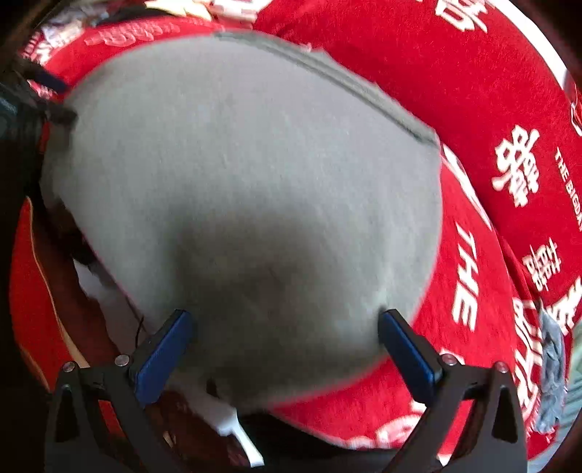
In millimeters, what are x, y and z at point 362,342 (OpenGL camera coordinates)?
(40, -49, -104)

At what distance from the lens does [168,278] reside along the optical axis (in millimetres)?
98

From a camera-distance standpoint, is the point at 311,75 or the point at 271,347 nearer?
the point at 271,347

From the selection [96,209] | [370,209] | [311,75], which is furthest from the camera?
[311,75]

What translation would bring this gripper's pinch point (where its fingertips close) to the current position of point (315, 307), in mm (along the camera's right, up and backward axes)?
(13, 8, 25)

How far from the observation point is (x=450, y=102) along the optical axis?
29.0cm

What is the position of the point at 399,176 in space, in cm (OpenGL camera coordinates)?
(9.4, 6.0, -16.3)

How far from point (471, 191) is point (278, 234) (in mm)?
466

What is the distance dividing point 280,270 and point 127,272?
8.0cm

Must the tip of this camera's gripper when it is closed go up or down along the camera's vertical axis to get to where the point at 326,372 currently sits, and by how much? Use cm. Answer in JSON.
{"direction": "down", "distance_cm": 2.5}

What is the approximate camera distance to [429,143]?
22.6cm

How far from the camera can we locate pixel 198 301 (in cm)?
9.8

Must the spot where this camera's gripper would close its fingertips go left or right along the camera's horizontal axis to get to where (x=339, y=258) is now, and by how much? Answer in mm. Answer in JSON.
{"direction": "right", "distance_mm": 27}

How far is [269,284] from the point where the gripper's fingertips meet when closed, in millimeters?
33

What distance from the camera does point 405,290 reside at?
0.121 metres

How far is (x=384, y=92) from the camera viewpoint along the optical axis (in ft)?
1.189

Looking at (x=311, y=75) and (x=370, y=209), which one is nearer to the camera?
(x=370, y=209)

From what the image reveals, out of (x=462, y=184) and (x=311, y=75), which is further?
(x=462, y=184)

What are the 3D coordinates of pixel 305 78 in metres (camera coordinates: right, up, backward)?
(0.022, 0.185, -0.193)

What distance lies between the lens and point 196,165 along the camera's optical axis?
4.40 inches

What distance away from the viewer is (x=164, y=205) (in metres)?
0.103

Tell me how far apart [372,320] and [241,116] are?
15.1cm

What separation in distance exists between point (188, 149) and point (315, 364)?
13.4cm

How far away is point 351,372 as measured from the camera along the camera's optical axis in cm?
10.0

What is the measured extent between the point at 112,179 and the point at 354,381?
176 mm

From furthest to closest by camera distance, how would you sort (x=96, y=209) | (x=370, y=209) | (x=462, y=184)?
(x=462, y=184) → (x=370, y=209) → (x=96, y=209)
